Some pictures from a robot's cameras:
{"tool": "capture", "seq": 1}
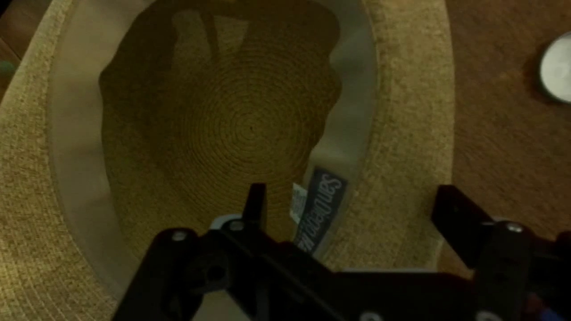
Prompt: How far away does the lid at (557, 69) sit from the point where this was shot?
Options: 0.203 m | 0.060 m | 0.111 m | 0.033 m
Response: 0.203 m

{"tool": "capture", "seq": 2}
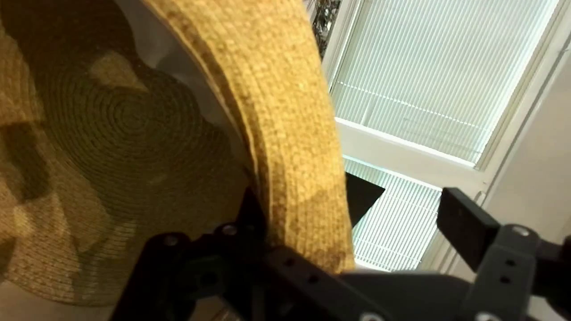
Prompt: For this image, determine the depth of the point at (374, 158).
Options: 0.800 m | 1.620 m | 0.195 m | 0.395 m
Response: 1.620 m

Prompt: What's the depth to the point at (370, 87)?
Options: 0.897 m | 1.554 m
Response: 1.554 m

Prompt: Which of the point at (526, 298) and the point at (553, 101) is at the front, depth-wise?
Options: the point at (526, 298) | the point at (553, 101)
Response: the point at (526, 298)

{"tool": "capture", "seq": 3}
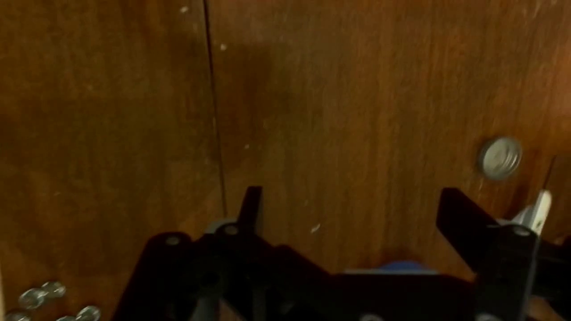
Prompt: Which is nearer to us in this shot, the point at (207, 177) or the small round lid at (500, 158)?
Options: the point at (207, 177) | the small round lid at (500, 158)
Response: the point at (207, 177)

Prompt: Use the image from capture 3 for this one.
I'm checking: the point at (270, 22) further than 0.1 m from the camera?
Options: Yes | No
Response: Yes

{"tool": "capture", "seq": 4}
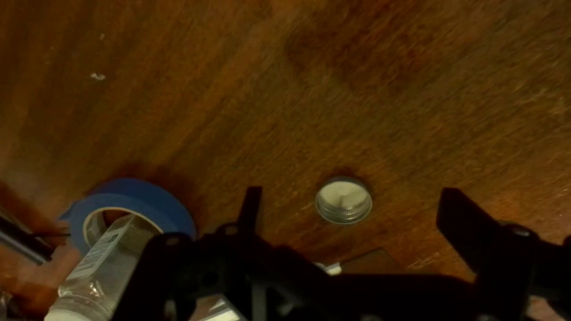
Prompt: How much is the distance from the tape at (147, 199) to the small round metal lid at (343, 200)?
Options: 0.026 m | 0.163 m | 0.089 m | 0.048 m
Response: 0.163 m

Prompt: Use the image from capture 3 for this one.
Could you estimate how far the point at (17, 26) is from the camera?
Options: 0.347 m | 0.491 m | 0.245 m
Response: 0.245 m

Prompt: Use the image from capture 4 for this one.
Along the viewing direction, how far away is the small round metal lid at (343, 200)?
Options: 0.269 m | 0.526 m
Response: 0.269 m

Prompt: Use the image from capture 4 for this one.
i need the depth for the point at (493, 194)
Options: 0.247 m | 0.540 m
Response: 0.247 m

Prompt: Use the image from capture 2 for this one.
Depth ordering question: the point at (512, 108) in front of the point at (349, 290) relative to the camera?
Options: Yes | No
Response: No

